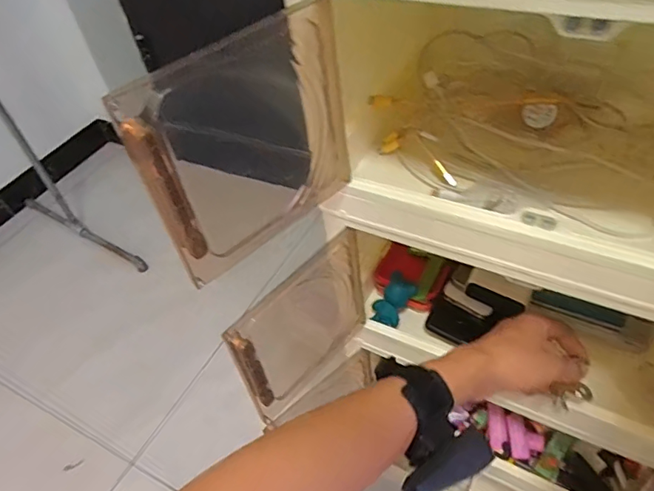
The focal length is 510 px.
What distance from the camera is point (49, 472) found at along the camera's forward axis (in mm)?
959

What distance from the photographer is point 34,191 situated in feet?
4.97

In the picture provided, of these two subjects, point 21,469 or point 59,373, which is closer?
point 21,469

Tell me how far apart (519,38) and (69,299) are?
1.21 metres

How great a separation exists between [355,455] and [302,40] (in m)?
0.28

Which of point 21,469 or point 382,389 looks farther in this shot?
point 21,469

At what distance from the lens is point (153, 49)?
766 mm

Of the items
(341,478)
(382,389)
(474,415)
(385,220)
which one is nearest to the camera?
(341,478)

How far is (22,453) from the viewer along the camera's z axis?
0.99 metres

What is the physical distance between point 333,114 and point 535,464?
522 mm

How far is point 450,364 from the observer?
0.40 meters

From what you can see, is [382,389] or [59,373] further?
[59,373]

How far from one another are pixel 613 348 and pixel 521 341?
0.17 meters

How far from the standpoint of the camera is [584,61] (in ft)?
1.50

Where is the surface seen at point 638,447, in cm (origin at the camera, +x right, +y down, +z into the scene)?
(27.6, 17.9, 45.0)

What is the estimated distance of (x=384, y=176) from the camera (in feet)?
1.61

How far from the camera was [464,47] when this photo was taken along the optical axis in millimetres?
462

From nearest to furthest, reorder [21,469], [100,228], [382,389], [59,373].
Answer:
[382,389] → [21,469] → [59,373] → [100,228]

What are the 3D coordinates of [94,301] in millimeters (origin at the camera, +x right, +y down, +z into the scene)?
(-583, 140, 1272)

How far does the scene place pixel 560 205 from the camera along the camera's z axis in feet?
1.37

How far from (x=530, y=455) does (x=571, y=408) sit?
7.63 inches

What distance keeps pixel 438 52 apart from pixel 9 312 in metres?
1.28

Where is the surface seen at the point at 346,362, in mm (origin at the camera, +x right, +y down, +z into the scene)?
(23, 140, 607)
